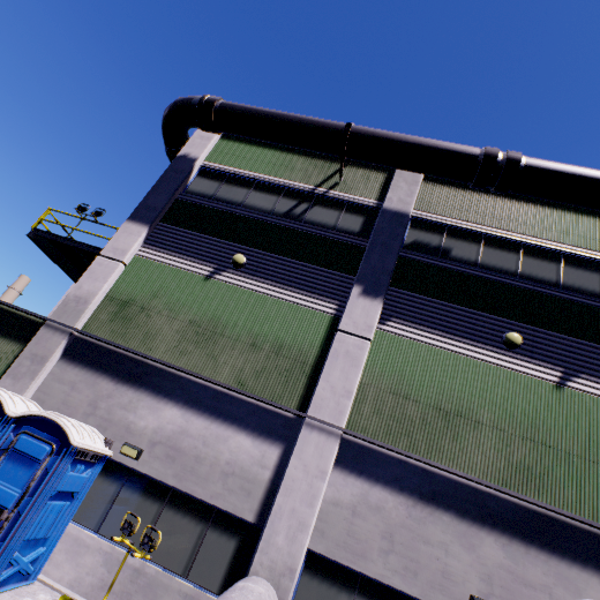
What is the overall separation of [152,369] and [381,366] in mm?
6144

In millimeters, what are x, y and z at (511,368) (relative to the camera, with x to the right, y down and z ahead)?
(5462, 1781, 9550)

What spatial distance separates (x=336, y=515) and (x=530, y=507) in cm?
420

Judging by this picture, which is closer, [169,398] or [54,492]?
[54,492]

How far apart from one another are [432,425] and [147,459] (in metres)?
6.93

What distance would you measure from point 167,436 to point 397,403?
18.9 ft

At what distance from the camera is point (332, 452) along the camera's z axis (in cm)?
846

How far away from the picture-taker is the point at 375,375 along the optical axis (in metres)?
9.59

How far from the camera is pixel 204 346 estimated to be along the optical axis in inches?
402

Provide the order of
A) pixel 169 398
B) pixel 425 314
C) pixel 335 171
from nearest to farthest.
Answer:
pixel 169 398
pixel 425 314
pixel 335 171

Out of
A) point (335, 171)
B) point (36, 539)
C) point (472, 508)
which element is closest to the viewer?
point (36, 539)

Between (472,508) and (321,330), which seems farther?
(321,330)

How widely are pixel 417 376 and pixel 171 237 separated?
29.0 ft

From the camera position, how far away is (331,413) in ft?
29.3

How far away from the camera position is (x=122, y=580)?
24.6ft

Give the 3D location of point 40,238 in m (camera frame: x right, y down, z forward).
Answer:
(-9.15, -2.17, 12.99)

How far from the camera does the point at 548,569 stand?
24.1 ft

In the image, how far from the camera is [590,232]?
11722 millimetres

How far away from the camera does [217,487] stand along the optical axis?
8.36 meters

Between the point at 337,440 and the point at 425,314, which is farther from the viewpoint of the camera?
the point at 425,314

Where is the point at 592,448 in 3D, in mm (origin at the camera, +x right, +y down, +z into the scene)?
(6743, 3427, 8497)

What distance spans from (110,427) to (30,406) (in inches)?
70.8

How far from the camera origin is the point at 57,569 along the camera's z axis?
7.65 meters
